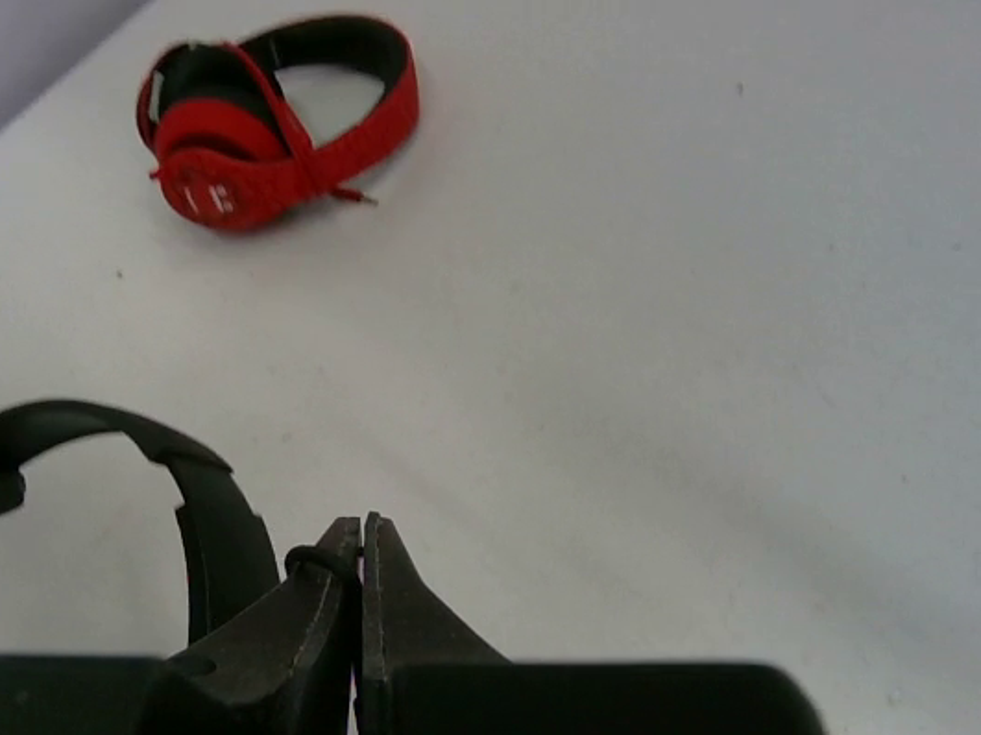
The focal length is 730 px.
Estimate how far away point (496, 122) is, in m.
0.461
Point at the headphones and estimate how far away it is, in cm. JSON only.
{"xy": [231, 146], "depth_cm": 41.8}
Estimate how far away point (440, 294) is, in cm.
41.5
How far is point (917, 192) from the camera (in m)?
0.357
